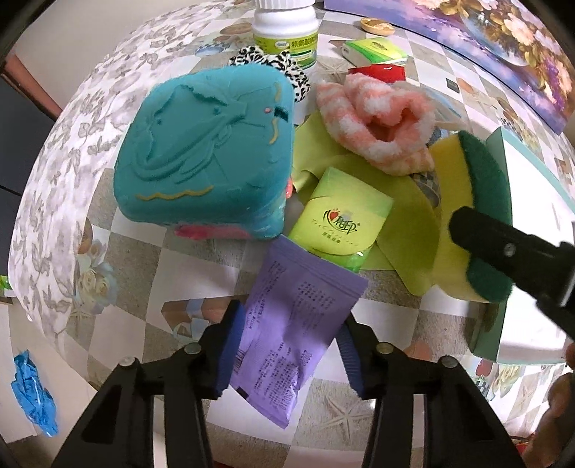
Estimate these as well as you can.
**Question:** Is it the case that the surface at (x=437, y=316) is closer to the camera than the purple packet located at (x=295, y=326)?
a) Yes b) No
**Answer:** b) No

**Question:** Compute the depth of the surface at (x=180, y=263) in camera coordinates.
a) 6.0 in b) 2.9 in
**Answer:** a) 6.0 in

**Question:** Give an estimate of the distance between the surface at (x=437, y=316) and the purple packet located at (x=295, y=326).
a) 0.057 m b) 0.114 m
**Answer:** b) 0.114 m

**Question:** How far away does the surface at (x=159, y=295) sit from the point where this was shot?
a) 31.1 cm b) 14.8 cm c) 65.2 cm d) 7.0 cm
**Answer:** b) 14.8 cm

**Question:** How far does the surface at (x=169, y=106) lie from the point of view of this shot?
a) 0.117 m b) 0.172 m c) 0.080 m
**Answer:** c) 0.080 m

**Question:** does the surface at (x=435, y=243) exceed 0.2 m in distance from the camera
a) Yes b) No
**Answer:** b) No

